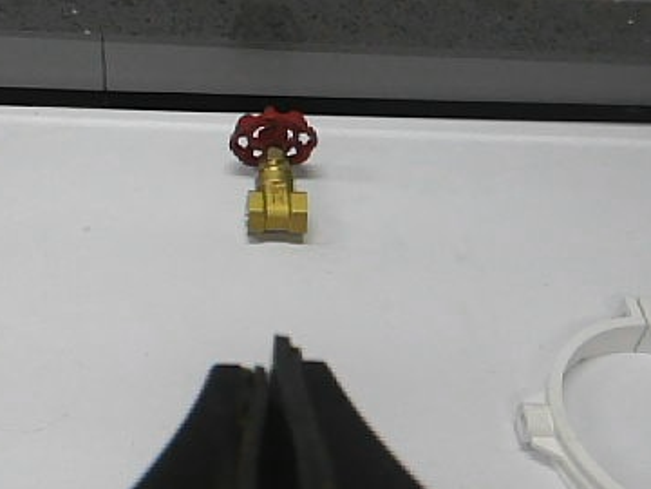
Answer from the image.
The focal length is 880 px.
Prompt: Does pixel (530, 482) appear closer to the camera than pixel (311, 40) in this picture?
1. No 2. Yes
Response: 2

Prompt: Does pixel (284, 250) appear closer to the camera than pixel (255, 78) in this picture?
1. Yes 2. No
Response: 1

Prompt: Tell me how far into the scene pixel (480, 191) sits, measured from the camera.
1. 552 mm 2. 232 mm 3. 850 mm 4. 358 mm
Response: 1

